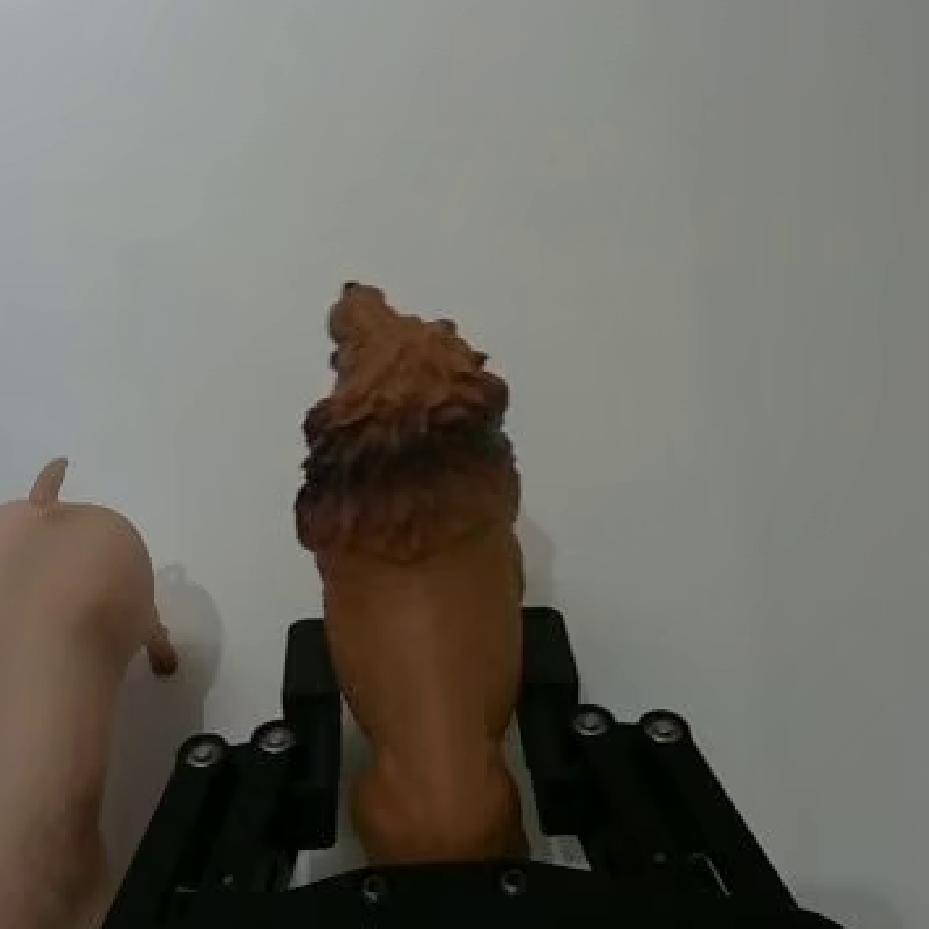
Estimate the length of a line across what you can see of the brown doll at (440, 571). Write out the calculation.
Real size ≈ 2.9 cm
Opposite edges: (319, 576), (520, 569)
Size in the image = √((520 − 319)² + (576 − 569)²) = 201 px
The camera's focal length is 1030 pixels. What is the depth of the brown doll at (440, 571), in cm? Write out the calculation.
Depth = focal length × real size / size in the image = 1030 × 2.9 / 201 = 14.9 cm
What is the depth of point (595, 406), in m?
0.22
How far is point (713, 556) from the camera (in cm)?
19.8
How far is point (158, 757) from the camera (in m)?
0.18
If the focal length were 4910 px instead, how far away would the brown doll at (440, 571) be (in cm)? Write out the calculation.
Depth = focal length × real size / size in the image = 4910 × 2.9 / 201 = 70.8 cm
